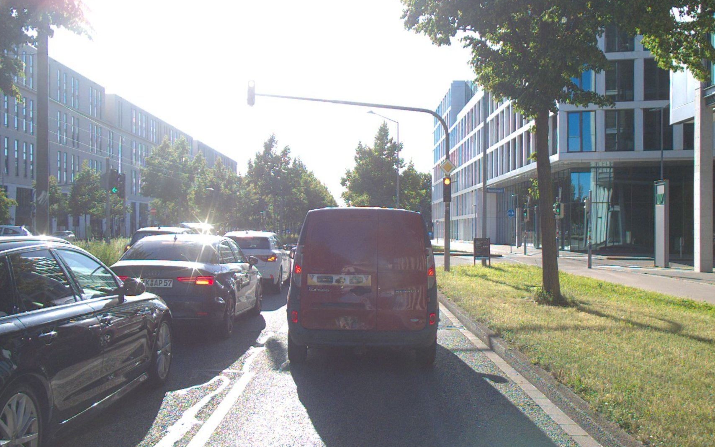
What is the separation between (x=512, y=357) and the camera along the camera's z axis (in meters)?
8.17

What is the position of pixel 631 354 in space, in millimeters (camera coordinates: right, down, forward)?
(3206, 1461, 7808)

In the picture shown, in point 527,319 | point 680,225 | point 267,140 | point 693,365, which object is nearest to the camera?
point 693,365

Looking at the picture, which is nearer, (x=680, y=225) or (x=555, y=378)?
(x=555, y=378)

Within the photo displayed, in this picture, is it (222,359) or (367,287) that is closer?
(367,287)

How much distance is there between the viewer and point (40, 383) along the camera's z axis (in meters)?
4.04

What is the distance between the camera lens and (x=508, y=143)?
2660 inches

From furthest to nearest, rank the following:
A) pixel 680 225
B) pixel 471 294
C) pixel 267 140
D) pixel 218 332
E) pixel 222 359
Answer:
pixel 267 140, pixel 680 225, pixel 471 294, pixel 218 332, pixel 222 359

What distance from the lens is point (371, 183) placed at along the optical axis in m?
66.8

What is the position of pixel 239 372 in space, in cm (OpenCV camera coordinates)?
(-126, 151, 723)

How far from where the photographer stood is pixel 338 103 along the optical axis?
2354cm

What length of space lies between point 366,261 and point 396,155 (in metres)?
60.9

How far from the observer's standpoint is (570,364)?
23.3 ft

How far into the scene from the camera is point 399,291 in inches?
294

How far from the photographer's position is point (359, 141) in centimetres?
6942

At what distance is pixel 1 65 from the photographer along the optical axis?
15.6m

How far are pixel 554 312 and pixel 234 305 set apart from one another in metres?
5.58

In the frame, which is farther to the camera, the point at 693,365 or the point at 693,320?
the point at 693,320

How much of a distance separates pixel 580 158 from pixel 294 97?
31.4 m

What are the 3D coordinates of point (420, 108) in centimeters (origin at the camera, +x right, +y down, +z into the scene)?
(220, -383, 2357)

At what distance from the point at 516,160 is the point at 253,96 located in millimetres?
43182

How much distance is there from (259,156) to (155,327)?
64.1m

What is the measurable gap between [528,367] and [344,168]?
6323cm
